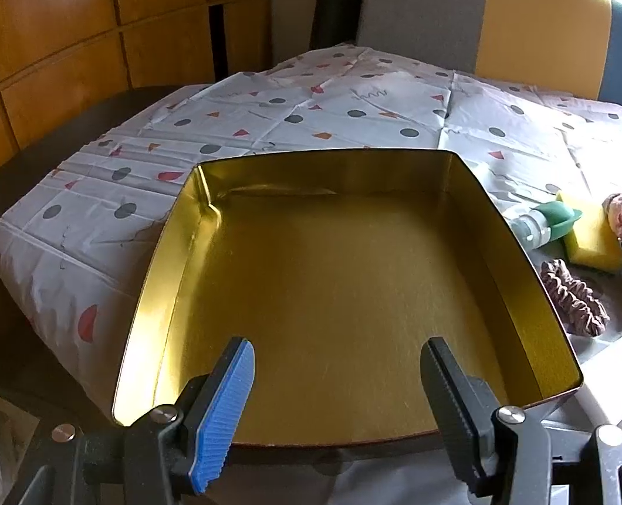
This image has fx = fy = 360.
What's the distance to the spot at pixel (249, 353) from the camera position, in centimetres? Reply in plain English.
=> From the viewpoint of this photo, the spot at pixel (249, 353) is 11.2 centimetres away.
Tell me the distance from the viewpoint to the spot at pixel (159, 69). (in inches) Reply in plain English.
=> The spot at pixel (159, 69) sits 36.9 inches from the camera.
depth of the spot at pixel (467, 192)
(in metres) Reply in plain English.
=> In this image, the depth of the spot at pixel (467, 192) is roughly 0.322 metres.
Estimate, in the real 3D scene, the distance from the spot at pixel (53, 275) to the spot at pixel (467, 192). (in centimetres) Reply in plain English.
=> The real-world distance between the spot at pixel (53, 275) and the spot at pixel (467, 192) is approximately 43.6 centimetres.
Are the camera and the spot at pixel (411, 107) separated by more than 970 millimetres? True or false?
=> false
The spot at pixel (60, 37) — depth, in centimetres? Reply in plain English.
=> Relative to the camera, the spot at pixel (60, 37) sits at a depth of 59.5 centimetres.
